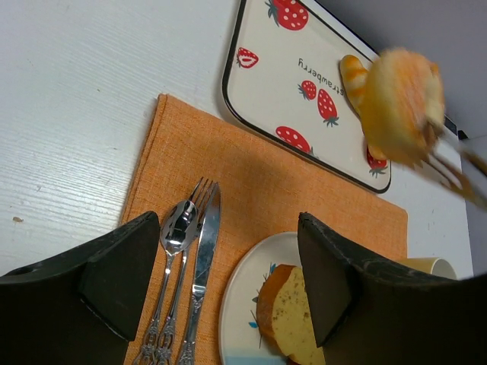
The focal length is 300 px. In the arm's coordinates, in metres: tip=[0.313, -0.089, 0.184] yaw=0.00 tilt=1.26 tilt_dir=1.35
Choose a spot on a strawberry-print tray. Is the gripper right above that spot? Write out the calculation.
Strawberry-print tray: at (283, 87)
Where the gripper would land: (132, 245)
Error right in the picture ≈ 0.188 m
Error up in the picture ≈ 0.240 m
Picture right, in the arm's axes = (cos(yaw), sin(yaw)) = (cos(0.00), sin(0.00)) = (1.000, 0.000)
Picture up, in the arm's axes = (-sin(yaw), cos(yaw)) = (0.000, 1.000)
Move = error right × picture right + error up × picture up = 0.188 × (1.000, 0.000) + 0.240 × (0.000, 1.000) = (0.188, 0.240) m
New position = tip + move = (0.313, -0.089) + (0.188, 0.240) = (0.501, 0.151) m
Length of the move = √(0.188² + 0.240²) = 0.305 m
Lined up (within 0.02 m)? 0.305 ≥ 0.02, so no
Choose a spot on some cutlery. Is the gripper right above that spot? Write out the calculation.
Cutlery: at (208, 236)
Where the gripper would land: (132, 245)
Error right in the picture ≈ 0.078 m
Error up in the picture ≈ 0.015 m
Picture right, in the arm's axes = (cos(yaw), sin(yaw)) = (cos(0.00), sin(0.00)) = (1.000, 0.000)
Picture up, in the arm's axes = (-sin(yaw), cos(yaw)) = (0.000, 1.000)
Move = error right × picture right + error up × picture up = 0.078 × (1.000, 0.000) + 0.015 × (0.000, 1.000) = (0.078, 0.015) m
New position = tip + move = (0.313, -0.089) + (0.078, 0.015) = (0.391, -0.074) m
Length of the move = √(0.078² + 0.015²) = 0.079 m
Lined up (within 0.02 m)? 0.079 ≥ 0.02, so no
